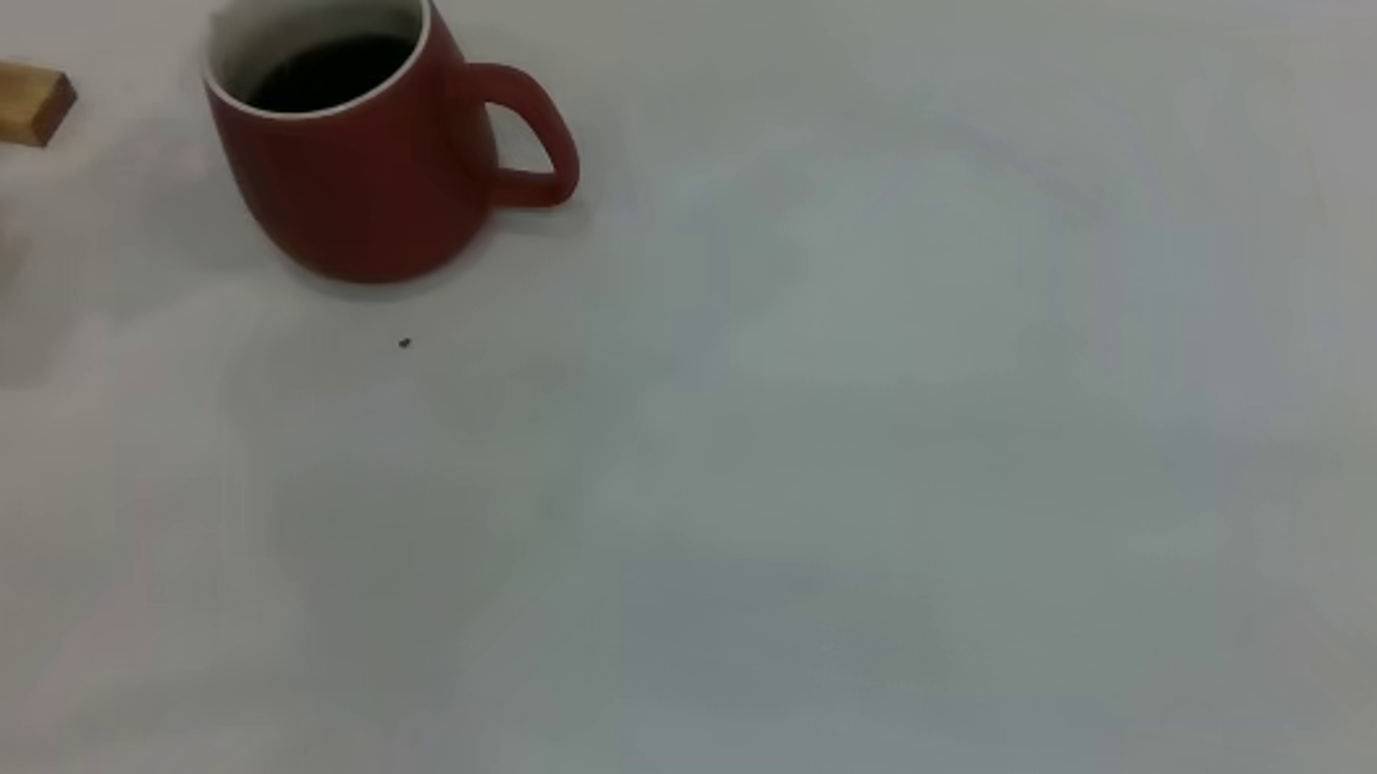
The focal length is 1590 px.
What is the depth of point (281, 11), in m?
0.567
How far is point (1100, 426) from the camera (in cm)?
56.4
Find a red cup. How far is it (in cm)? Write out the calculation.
Pixel: (355, 137)
Edge pixels: (237, 183), (469, 60)
Apparent size = sqrt((469 - 237)**2 + (183 - 60)**2) = 263 px
Physical size ~ 9.3 cm
Distance from the camera = focal length * physical size / apparent size = 1590 * 9.3 / 263 = 56.2 cm
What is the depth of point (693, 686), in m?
0.519
